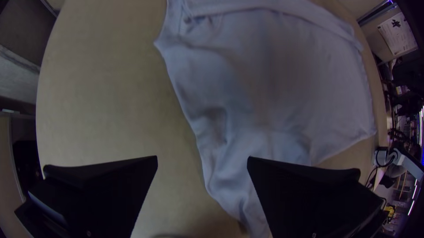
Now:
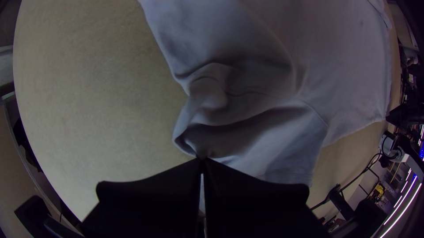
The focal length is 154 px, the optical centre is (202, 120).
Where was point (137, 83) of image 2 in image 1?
[157, 116]
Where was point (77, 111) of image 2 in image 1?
[101, 133]
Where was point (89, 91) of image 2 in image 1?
[116, 118]
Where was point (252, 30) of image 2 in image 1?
[238, 80]
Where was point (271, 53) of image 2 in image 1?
[253, 96]
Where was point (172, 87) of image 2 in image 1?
[183, 122]
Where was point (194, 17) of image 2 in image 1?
[199, 73]
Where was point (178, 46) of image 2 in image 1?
[189, 92]
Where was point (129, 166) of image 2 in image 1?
hidden
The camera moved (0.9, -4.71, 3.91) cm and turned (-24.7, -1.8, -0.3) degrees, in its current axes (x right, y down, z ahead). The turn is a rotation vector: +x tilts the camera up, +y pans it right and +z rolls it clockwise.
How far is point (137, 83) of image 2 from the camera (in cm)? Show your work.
Match in image 1: (157, 116)
Lens distortion: too large to triangulate
Depth by eye ≈ 12.6 cm
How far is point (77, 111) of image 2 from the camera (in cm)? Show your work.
Match in image 1: (101, 133)
Lens distortion: too large to triangulate
Depth by eye ≈ 12.6 cm
